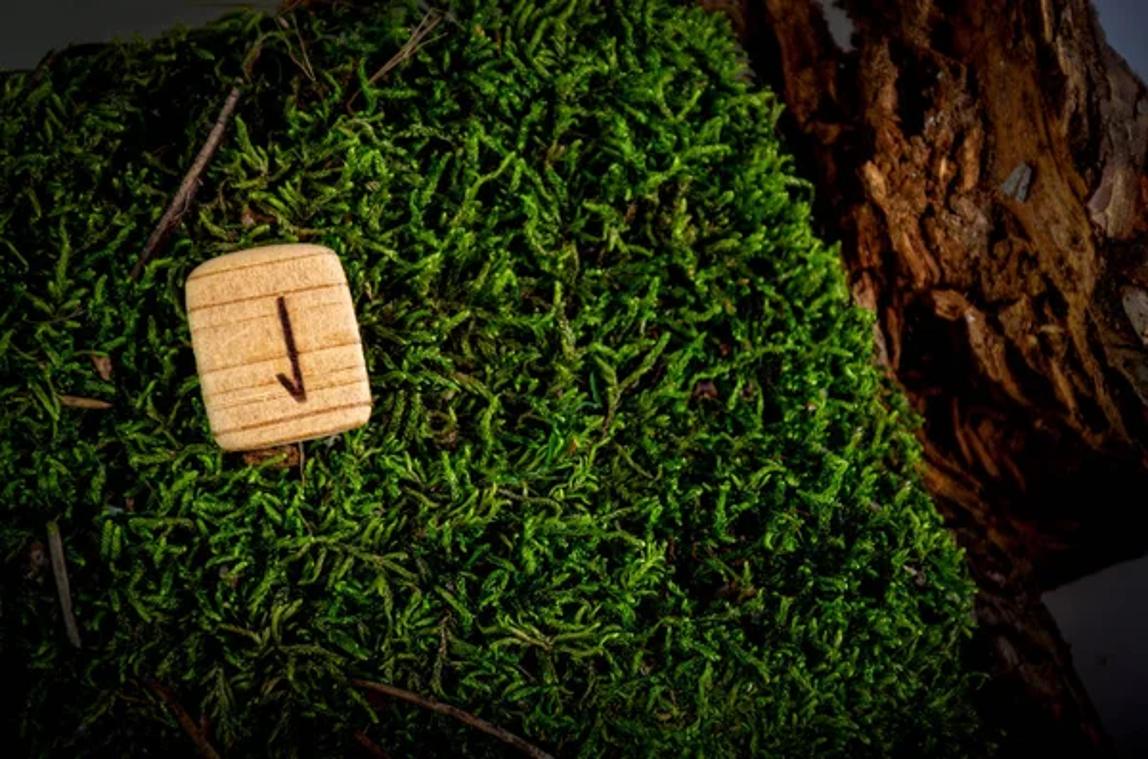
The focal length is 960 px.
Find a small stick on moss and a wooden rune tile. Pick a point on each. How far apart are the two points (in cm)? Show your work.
Small stick on moss: pixel (188, 184), depth: about 12.8 cm
Wooden rune tile: pixel (276, 346), depth: about 11.0 cm
Offset across the image: about 2.8 cm
Depth offset = 12.8 - 11.0 = 1.8 cm
Distance = sqrt(offset across the image^2 + depth offset^2) = sqrt(2.8^2 + 1.8^2) = 3.3 cm
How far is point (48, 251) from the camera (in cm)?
12.8
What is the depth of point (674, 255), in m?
0.144
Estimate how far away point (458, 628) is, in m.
0.132
